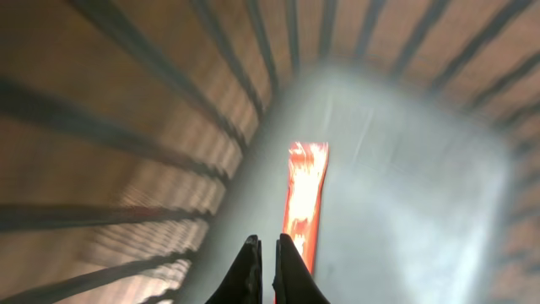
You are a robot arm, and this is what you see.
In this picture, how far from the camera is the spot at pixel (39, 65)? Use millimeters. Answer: 79
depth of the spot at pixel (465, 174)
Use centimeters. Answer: 22.8
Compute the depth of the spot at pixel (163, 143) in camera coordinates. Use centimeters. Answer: 14.4
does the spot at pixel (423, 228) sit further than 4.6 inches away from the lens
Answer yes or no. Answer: yes
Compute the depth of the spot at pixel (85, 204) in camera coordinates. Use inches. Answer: 4.5
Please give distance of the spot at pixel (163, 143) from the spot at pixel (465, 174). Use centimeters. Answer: 23.7
